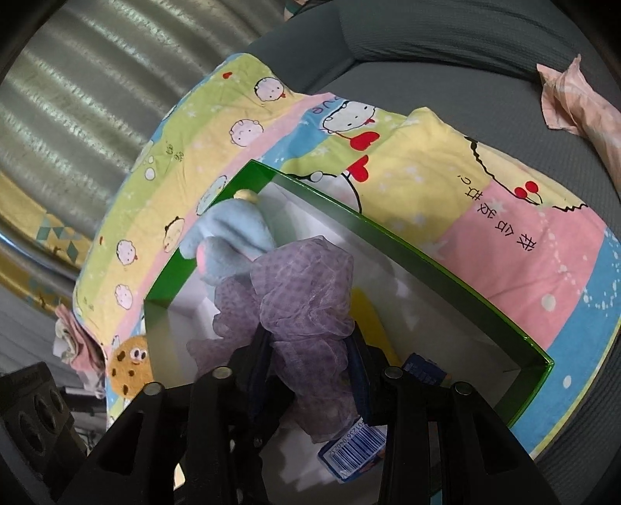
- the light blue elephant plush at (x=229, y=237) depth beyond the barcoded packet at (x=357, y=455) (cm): 8.6
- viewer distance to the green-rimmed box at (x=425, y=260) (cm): 8.9
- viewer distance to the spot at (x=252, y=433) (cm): 7.9
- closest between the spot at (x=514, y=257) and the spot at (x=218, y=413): spot at (x=218, y=413)
